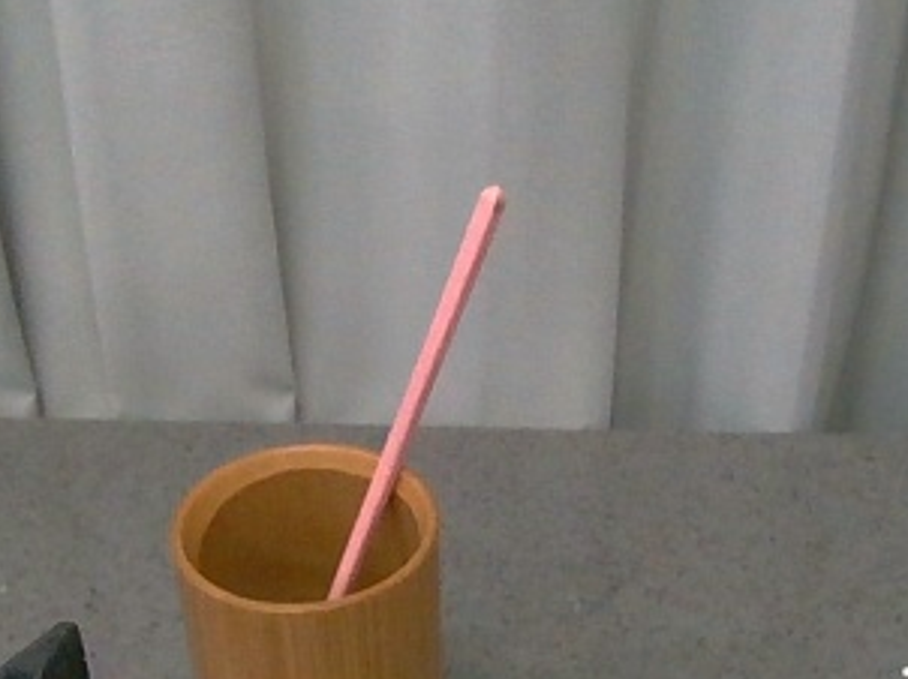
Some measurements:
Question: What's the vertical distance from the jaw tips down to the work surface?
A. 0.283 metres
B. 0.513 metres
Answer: A

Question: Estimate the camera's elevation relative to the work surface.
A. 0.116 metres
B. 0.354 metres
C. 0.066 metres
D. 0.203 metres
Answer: B

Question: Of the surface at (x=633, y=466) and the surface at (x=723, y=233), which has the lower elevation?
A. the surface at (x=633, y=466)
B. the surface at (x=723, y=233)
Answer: A

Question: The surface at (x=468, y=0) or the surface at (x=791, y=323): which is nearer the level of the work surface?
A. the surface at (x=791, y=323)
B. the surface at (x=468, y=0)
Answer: A

